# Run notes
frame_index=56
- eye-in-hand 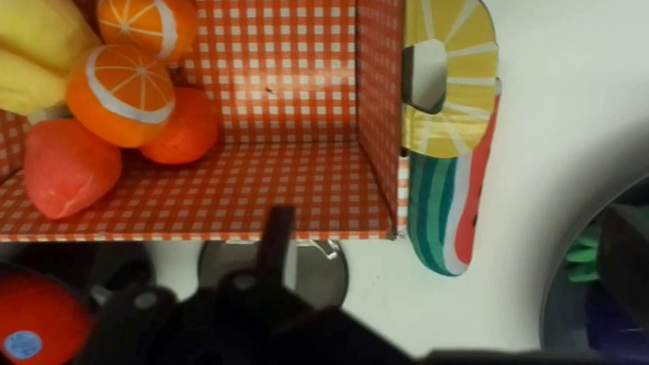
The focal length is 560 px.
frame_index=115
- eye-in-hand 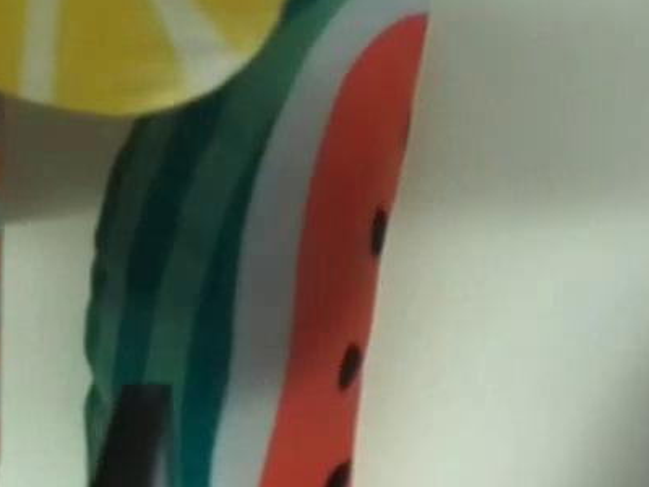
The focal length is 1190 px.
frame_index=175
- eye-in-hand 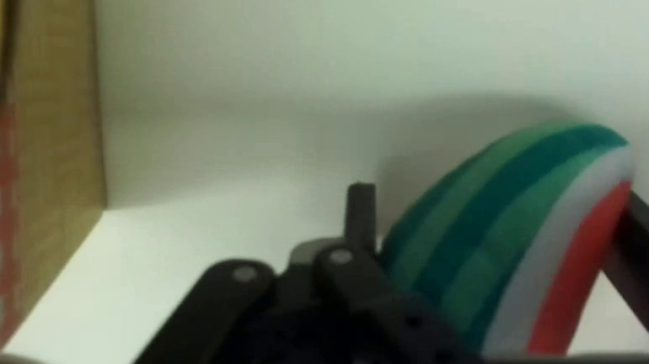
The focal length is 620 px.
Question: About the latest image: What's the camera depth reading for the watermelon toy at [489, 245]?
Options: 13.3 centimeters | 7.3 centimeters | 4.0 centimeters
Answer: 13.3 centimeters

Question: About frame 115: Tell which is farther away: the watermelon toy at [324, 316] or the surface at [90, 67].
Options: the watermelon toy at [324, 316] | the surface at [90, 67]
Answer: the watermelon toy at [324, 316]

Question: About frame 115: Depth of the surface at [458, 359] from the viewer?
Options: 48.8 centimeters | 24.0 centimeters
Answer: 24.0 centimeters

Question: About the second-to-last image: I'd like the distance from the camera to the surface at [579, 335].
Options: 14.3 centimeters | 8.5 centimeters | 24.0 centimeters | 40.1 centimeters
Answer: 24.0 centimeters

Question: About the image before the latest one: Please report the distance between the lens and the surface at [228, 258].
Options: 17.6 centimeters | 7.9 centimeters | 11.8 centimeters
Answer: 17.6 centimeters

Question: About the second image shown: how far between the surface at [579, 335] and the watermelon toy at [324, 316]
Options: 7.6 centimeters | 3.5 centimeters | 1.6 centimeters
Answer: 7.6 centimeters

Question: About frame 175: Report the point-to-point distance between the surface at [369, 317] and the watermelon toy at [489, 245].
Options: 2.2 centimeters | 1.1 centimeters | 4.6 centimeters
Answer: 4.6 centimeters

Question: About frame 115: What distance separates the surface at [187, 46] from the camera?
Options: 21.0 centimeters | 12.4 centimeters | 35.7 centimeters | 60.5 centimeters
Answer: 12.4 centimeters

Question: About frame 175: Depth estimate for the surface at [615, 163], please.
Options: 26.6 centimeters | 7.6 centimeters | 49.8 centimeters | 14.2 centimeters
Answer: 14.2 centimeters

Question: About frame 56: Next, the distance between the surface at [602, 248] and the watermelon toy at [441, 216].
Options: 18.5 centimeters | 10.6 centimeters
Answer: 18.5 centimeters

